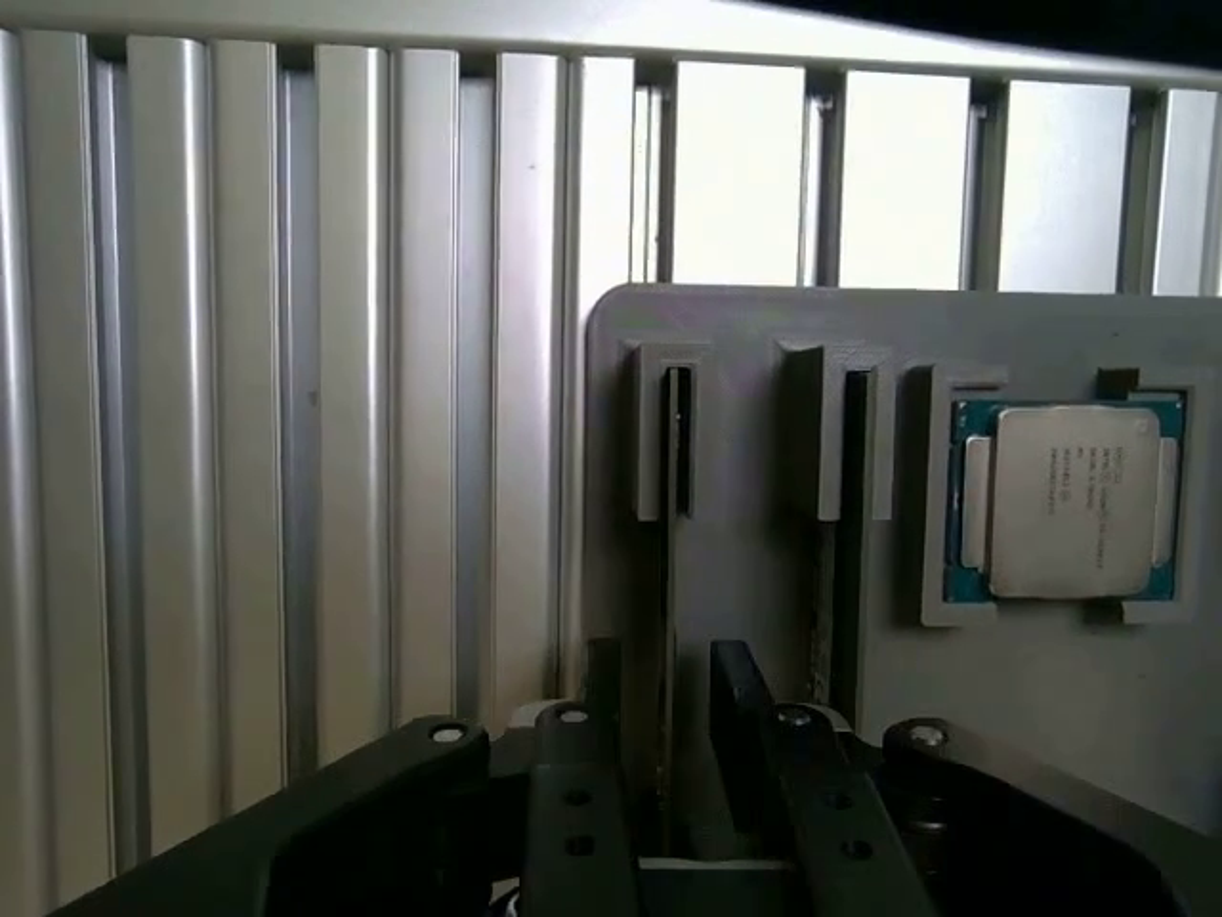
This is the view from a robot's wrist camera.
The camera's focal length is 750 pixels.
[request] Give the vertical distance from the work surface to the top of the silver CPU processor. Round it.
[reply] Its top is 2 cm up.
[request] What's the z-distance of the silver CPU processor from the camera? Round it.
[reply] I'd estimate 16 cm.
